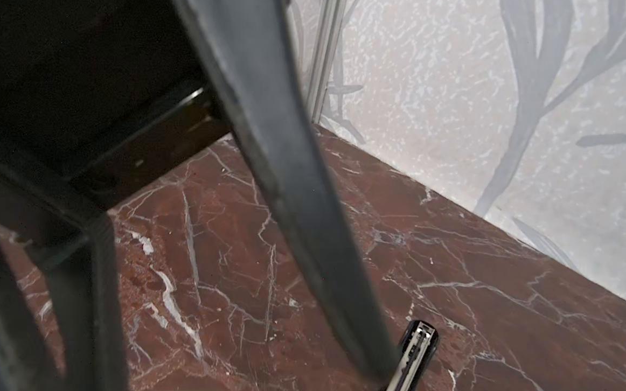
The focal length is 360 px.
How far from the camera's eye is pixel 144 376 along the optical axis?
0.898ft

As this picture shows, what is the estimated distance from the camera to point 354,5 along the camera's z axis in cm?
76.7

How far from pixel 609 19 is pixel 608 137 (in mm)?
126

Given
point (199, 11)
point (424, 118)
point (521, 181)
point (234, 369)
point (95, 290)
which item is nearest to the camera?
point (199, 11)

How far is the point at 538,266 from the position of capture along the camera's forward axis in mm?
545

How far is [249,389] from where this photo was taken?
11.53 inches

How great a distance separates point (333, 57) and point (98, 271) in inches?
31.47

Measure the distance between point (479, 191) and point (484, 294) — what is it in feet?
0.751

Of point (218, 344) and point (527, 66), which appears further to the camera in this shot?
point (527, 66)

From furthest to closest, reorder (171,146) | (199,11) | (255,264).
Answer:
(255,264)
(171,146)
(199,11)

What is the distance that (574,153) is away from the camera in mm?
576

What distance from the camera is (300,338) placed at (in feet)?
1.149

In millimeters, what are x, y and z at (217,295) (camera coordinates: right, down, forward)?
(-101, 99, 367)

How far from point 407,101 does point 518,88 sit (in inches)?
6.57

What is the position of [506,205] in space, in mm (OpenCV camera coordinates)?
(275, 19, 638)

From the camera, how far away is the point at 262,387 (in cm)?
29.8

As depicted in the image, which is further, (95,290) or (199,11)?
(95,290)

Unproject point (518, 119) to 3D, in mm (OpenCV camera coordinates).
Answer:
(274, -96, 613)

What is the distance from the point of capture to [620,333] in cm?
46.9

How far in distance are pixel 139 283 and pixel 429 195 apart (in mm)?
477

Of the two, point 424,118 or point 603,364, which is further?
point 424,118

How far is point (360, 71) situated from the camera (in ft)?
2.572

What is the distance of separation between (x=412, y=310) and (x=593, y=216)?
0.297m
